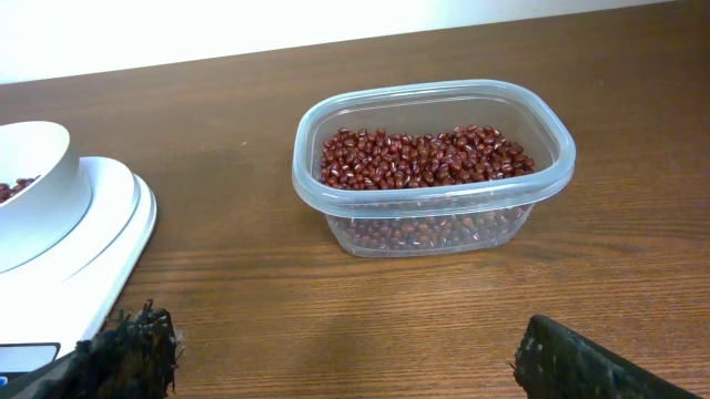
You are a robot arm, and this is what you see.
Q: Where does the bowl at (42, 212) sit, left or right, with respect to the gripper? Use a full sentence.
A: To grasp the bowl at (42, 212), the jaws have to slide left.
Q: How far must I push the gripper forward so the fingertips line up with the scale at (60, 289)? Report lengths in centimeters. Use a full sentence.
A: Along the gripper's pointing direction, the scale at (60, 289) lies ahead of the fingertips by 10.8 cm.
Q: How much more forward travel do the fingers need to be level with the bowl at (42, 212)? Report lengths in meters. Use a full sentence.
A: The gripper's remaining advance to be level with the bowl at (42, 212) is 0.119 m.
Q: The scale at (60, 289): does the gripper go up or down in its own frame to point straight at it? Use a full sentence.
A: For pointing at the scale at (60, 289), the required vertical shift in the gripper's frame is down.
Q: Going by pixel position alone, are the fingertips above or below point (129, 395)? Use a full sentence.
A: In the picture, the fingertips are above point (129, 395).
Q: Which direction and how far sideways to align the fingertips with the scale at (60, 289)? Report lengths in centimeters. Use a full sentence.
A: Relative to the jaws, the side-to-side position of the scale at (60, 289) is 18.5 cm to the left.
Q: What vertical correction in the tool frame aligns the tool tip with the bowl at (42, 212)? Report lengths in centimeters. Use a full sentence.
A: For the arm to point straight at the bowl at (42, 212), its up/down shift in the gripper's own frame is 2.6 cm down.
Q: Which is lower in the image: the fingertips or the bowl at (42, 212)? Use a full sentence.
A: In the image, the fingertips appear lower than the bowl at (42, 212).
